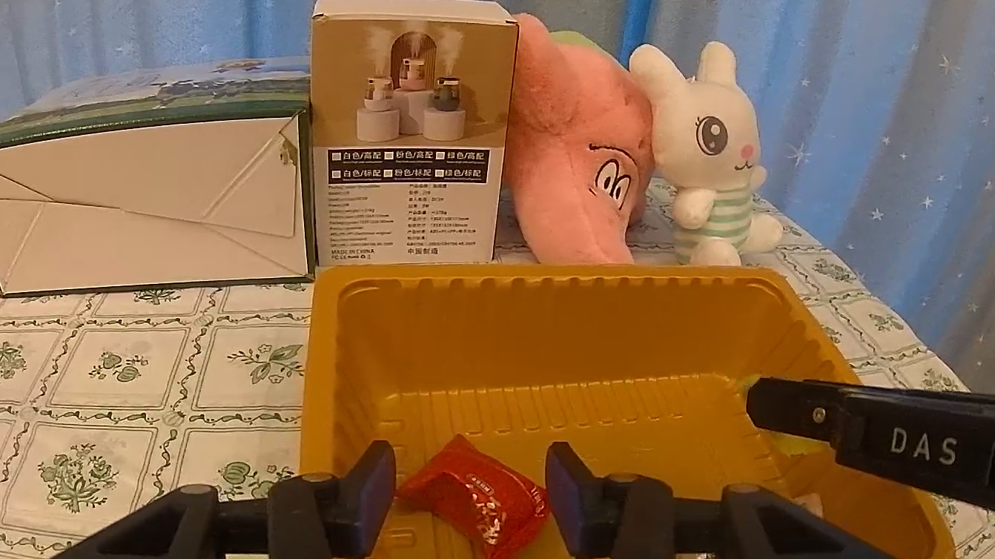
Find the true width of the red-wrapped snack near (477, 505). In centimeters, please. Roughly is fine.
3 centimeters
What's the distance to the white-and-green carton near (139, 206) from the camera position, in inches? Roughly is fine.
13 inches
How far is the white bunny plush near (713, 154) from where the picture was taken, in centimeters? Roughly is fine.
37 centimeters
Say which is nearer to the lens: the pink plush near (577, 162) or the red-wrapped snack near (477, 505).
The red-wrapped snack
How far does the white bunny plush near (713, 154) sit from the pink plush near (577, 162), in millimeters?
105 millimeters
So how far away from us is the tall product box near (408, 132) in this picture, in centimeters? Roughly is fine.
35 centimeters
